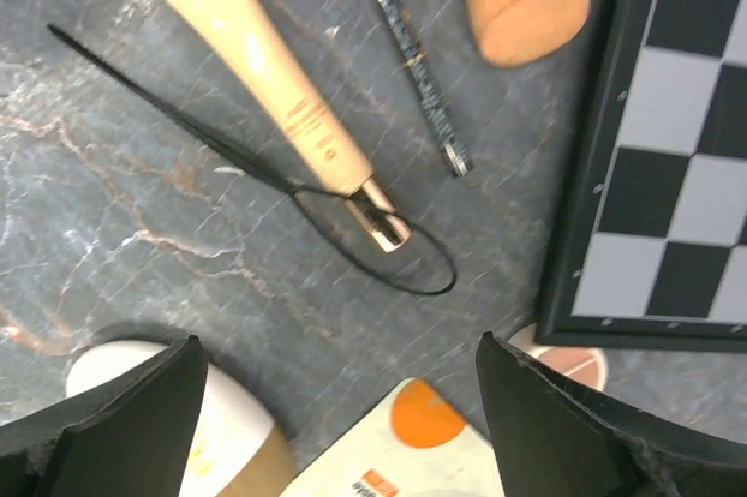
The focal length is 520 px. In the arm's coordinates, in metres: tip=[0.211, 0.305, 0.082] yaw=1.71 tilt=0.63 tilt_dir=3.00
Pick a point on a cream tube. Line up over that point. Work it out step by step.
Cream tube: pixel (264, 63)
Going straight down, the gripper lands at: (307, 280)
Offset right in the picture: about -0.015 m
Offset up in the picture: about 0.082 m
Picture right, in the arm's axes = (cos(yaw), sin(yaw)) = (cos(1.71), sin(1.71)) = (-0.139, 0.990)
Picture up, in the arm's axes = (-sin(yaw), cos(yaw)) = (-0.990, -0.139)
Move = offset right * picture right + offset up * picture up = -0.015 * (-0.139, 0.990) + 0.082 * (-0.990, -0.139) = (-0.079, -0.026) m
New position = tip + move = (0.211, 0.305) + (-0.079, -0.026) = (0.132, 0.279) m
Length of the move = sqrt((-0.079)^2 + (-0.026)^2) = 0.083 m
Lined up to begin with (within 0.02 m)? 0.083 >= 0.02, so no
